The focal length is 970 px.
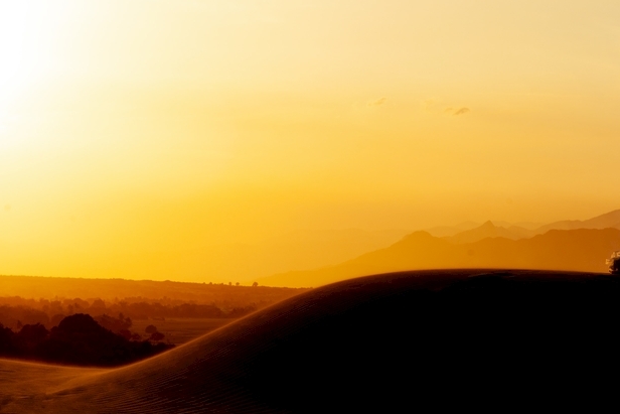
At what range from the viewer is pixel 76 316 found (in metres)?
41.2

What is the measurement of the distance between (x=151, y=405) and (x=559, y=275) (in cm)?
853

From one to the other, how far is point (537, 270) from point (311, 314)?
5.01 meters

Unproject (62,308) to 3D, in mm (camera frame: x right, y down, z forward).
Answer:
(-20082, 8262, 79489)

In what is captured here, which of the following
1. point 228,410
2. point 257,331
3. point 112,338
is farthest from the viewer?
point 112,338

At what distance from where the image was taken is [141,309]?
75.2 meters

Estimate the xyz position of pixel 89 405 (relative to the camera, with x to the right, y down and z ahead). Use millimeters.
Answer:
(-4375, 3927, 19401)

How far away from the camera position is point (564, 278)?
19150 mm

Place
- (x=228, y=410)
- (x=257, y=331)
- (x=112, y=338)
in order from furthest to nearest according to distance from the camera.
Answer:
(x=112, y=338)
(x=257, y=331)
(x=228, y=410)

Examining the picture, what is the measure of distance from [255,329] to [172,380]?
7.04 ft

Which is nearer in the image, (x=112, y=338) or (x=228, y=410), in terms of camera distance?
(x=228, y=410)

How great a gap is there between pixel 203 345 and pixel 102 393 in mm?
2671

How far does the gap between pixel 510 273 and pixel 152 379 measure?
7879 millimetres

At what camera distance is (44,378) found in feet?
78.4

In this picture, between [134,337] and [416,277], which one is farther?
[134,337]

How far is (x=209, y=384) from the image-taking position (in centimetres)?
1950

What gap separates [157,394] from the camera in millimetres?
19613

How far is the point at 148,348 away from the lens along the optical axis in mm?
35672

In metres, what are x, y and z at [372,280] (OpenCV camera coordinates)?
(1.40, 1.64, 21.69)

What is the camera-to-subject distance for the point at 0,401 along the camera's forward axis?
20292mm

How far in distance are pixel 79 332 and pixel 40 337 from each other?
59.9 inches

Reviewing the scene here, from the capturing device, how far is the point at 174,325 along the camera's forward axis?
57.0 meters
